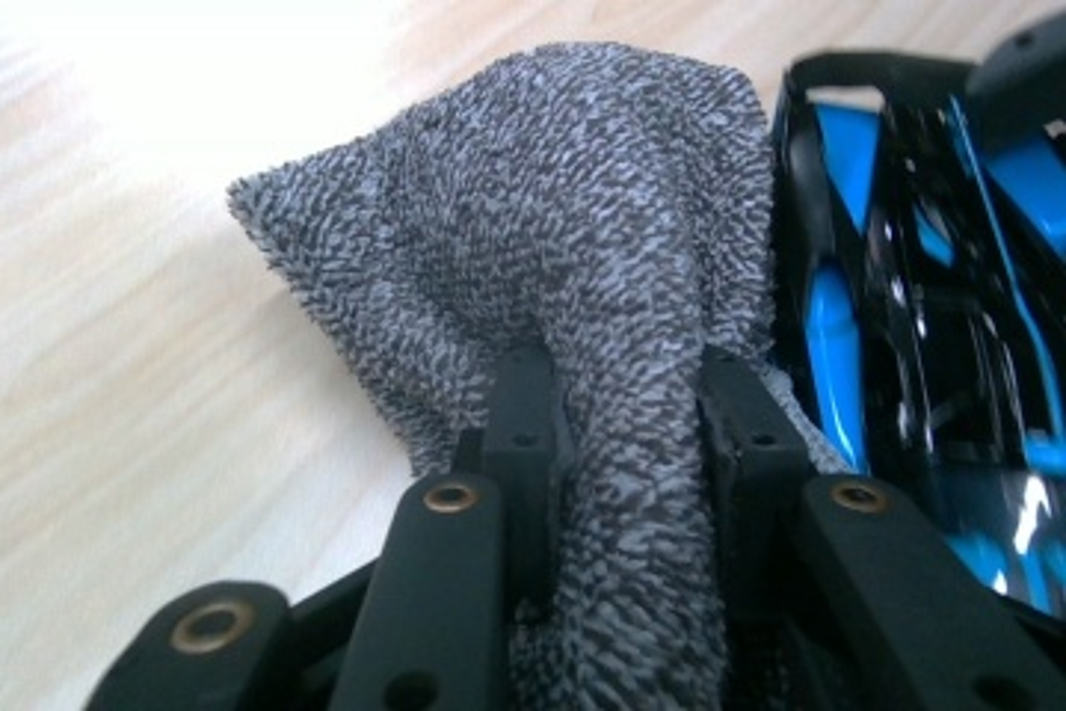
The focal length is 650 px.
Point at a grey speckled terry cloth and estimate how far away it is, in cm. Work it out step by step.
Pixel: (546, 214)
Opposite edges: (464, 87), (724, 652)
Size in pixels = √((724 − 464)² + (652 − 87)²) = 622 px
True size ≈ 8.4 cm
Distance from the camera = focal length × true size ÷ size in pixels = 650 × 8.4 ÷ 622 = 8.8 cm
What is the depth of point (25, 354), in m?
0.124
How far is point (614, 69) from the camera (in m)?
0.096
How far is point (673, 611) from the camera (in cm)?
7.0
